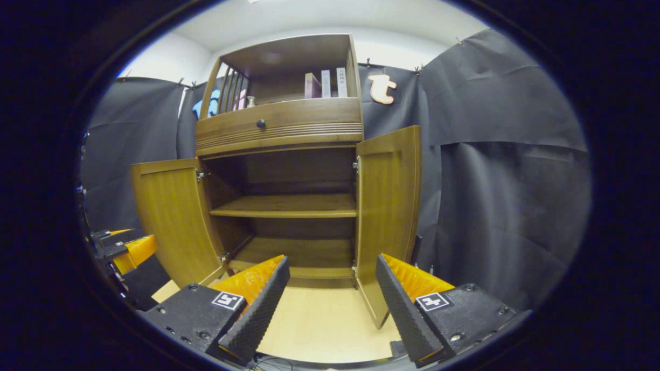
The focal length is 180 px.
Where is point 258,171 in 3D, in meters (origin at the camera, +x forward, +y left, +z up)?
(0.864, 0.384, 0.087)

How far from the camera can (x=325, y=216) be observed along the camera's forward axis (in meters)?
0.501

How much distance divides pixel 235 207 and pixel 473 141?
1.083m

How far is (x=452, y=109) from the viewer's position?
0.676 meters

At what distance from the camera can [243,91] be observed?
2.609 feet

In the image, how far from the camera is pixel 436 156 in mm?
962

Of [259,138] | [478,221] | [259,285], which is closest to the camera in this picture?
[259,285]

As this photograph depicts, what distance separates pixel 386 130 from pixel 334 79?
486 mm

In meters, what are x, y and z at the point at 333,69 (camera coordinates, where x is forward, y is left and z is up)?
(0.767, -0.014, 0.753)

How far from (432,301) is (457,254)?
1019mm

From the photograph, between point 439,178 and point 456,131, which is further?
point 439,178

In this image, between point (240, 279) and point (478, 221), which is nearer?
point (240, 279)

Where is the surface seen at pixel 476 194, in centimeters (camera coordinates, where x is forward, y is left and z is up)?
(60.4, -70.0, -4.1)

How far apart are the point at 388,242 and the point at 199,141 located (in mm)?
660

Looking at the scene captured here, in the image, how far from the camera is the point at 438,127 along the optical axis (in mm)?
847

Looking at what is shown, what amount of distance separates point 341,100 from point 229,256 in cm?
79.4

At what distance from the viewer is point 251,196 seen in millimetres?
762

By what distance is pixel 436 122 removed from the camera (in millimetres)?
854

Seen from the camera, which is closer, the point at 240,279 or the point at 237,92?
the point at 240,279

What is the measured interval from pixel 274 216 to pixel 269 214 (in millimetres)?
18

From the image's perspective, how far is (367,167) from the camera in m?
0.388

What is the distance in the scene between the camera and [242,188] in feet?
2.639

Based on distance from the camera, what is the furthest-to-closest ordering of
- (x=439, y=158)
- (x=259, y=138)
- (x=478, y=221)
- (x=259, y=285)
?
1. (x=439, y=158)
2. (x=478, y=221)
3. (x=259, y=138)
4. (x=259, y=285)
